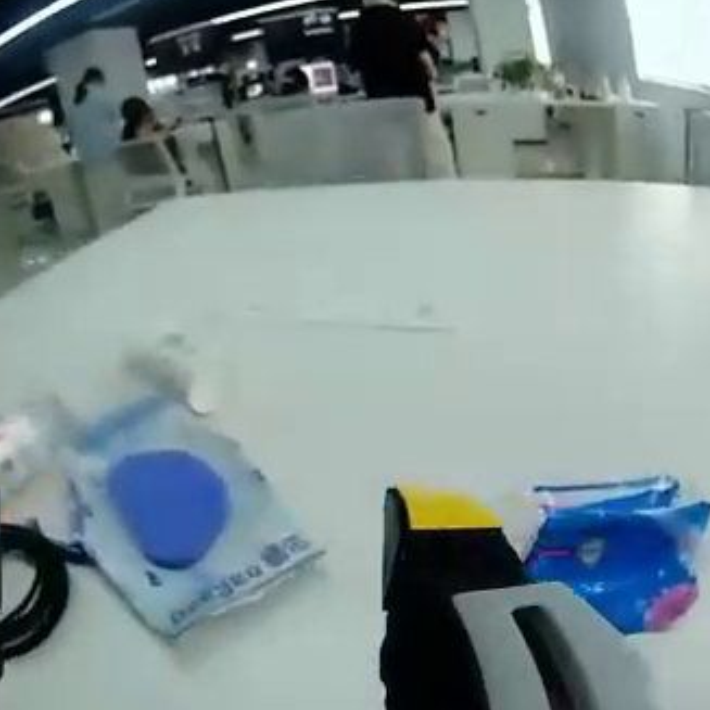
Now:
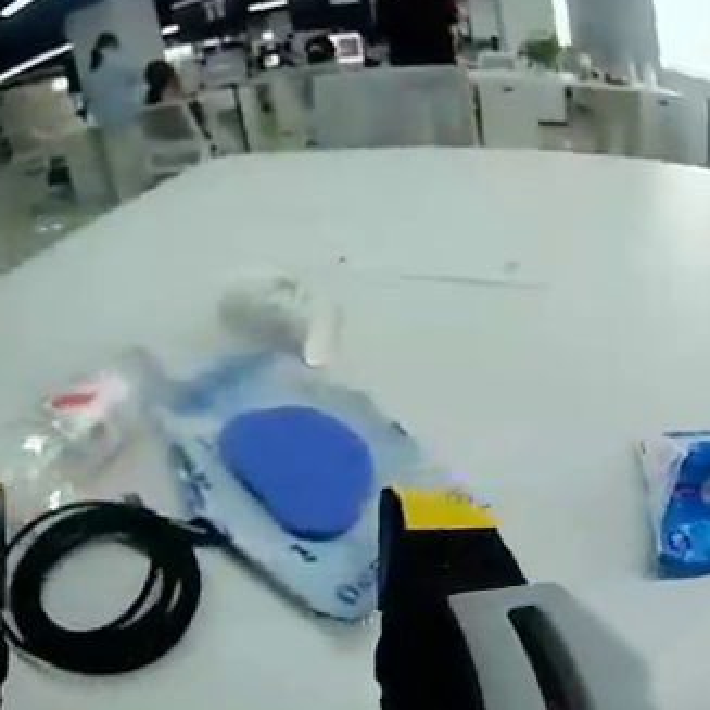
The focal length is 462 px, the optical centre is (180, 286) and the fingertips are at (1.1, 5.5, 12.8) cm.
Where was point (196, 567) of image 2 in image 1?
[66, 584]
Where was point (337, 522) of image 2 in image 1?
[188, 554]
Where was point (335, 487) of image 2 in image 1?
[191, 523]
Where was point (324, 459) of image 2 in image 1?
[188, 498]
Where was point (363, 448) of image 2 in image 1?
[224, 490]
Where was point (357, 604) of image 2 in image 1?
[179, 624]
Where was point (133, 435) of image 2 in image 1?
[39, 470]
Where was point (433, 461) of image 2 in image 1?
[283, 506]
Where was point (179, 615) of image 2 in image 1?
[46, 625]
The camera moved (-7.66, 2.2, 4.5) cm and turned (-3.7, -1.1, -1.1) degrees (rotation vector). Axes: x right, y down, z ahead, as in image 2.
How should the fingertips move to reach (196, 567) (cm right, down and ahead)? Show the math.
In image 1: (66, 584)
Lens distortion: too large to triangulate
Depth: about 20.2 cm
Right of the camera: about 0.8 cm
Down from the camera: about 14.3 cm
Offset = (right, down, depth) - fingertips = (0.8, 14.3, 20.2) - (1.1, 5.5, 12.8) = (-0.3, 8.8, 7.4) cm
If I closed now, would that point be between the fingertips? no
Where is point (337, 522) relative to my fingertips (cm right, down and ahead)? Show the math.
In image 1: (188, 554)
Lens distortion: too large to triangulate
Depth: about 20.7 cm
Right of the camera: about 8.1 cm
Down from the camera: about 12.3 cm
Offset = (right, down, depth) - fingertips = (8.1, 12.3, 20.7) - (1.1, 5.5, 12.8) = (7.0, 6.8, 7.9) cm
If I closed now, would that point be between the fingertips? no
